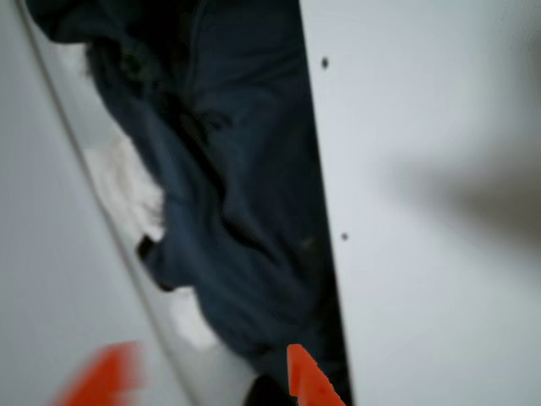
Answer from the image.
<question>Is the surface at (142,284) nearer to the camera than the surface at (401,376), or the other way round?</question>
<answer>The surface at (401,376).</answer>
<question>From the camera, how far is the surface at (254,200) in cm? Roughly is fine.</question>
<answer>42 cm.</answer>
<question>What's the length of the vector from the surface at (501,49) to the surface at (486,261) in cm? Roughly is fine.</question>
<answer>12 cm.</answer>
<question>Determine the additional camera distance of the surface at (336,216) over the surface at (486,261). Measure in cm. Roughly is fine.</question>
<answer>11 cm.</answer>
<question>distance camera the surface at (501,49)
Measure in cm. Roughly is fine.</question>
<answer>14 cm.</answer>
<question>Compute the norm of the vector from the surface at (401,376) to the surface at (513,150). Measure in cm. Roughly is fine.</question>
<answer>24 cm.</answer>
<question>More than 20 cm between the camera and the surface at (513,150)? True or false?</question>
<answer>False.</answer>
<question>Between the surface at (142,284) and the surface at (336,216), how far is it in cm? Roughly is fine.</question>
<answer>89 cm.</answer>
